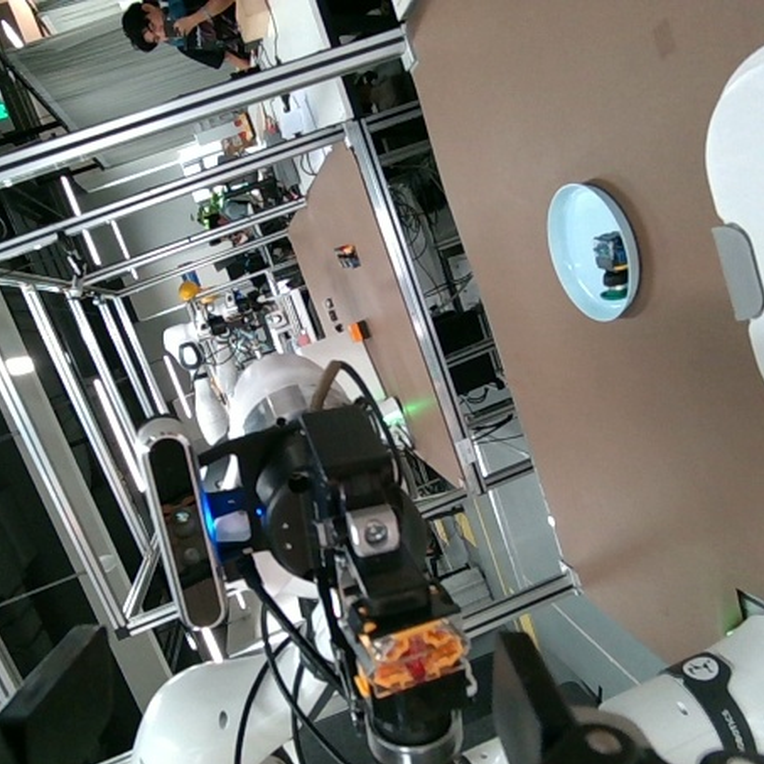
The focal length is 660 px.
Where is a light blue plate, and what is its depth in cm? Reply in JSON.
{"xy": [584, 211], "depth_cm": 84.0}
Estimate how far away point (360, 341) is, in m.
2.92
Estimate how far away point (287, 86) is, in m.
1.22
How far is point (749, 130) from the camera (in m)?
0.38
